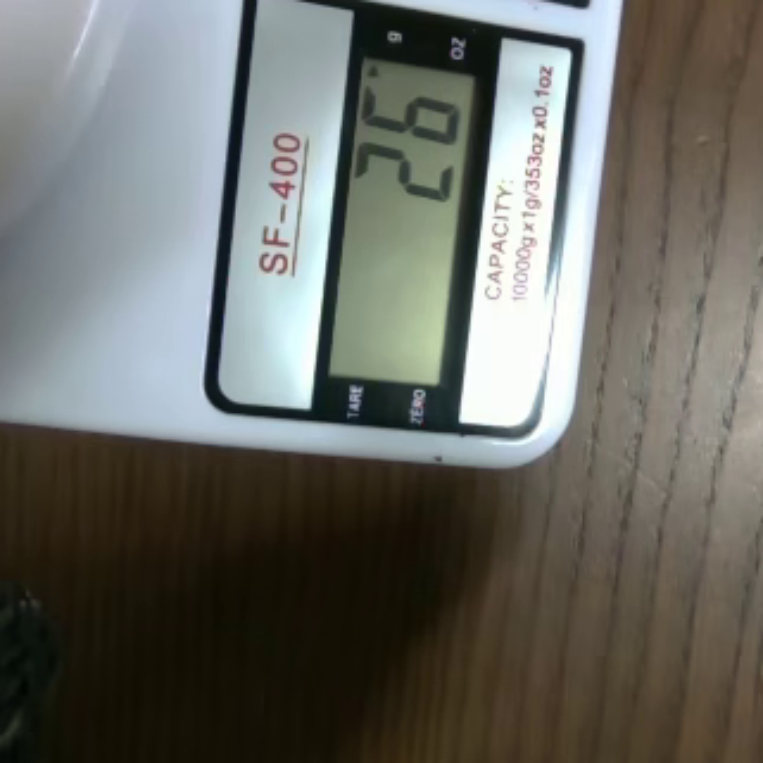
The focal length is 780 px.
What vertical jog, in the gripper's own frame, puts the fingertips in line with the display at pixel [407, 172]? up 4.4 centimeters
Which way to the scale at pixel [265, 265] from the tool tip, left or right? left
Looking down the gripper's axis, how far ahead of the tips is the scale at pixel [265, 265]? 4.8 centimeters
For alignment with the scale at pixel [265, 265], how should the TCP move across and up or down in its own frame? left 2.4 centimeters, up 3.2 centimeters
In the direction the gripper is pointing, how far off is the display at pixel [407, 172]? 5.8 centimeters
